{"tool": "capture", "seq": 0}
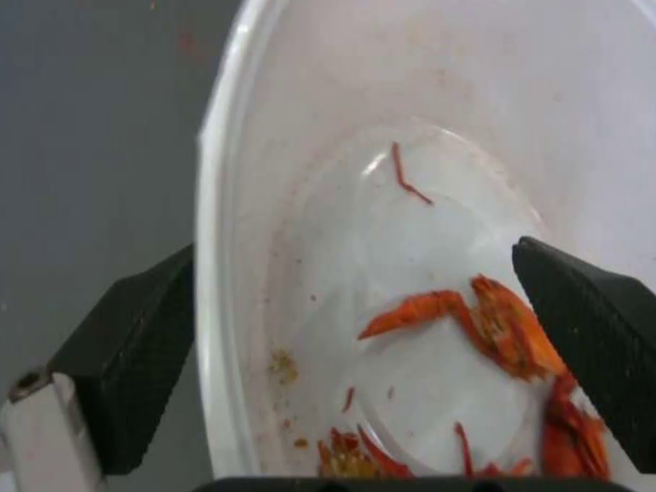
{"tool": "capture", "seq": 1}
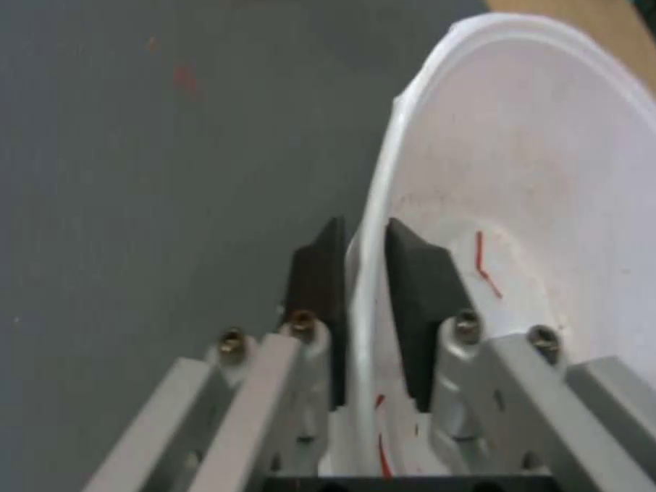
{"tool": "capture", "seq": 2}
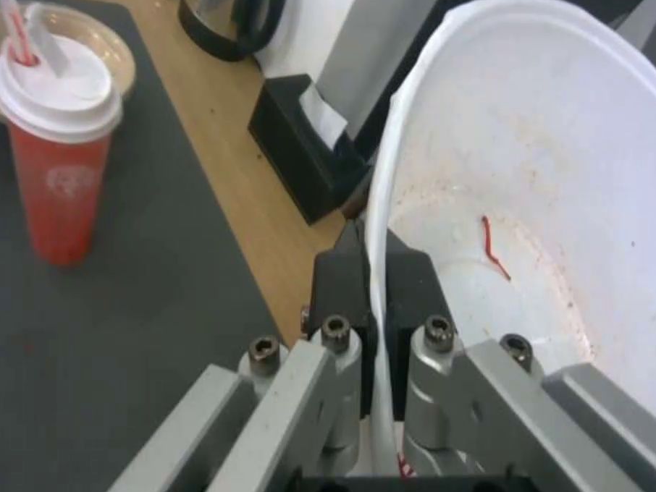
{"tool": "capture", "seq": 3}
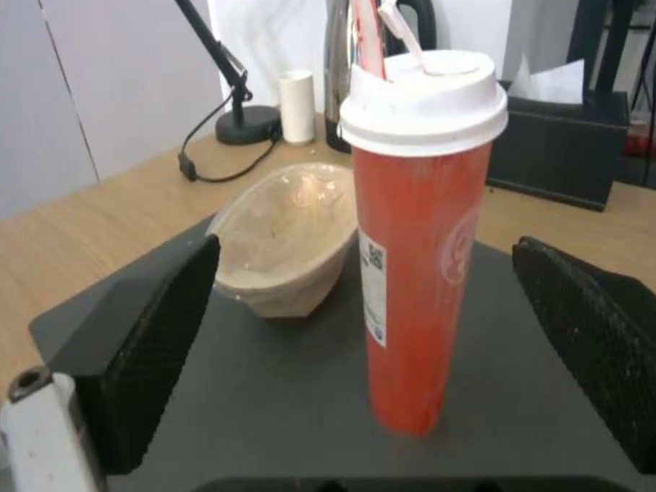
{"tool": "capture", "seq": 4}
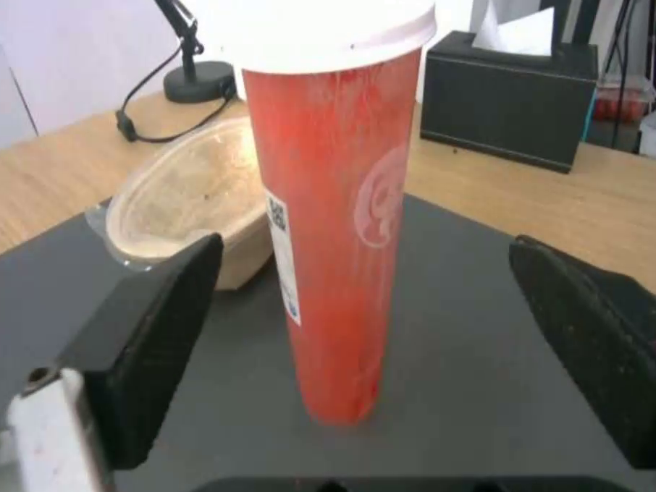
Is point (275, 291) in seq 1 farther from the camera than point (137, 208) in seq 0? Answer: yes
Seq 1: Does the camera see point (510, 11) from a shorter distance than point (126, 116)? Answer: no
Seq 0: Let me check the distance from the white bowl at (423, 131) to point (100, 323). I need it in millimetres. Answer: 173 millimeters
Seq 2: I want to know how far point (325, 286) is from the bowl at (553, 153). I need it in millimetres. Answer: 156 millimeters
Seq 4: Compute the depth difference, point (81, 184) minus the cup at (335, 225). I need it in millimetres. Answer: 326 millimeters
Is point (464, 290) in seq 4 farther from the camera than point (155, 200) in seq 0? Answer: yes
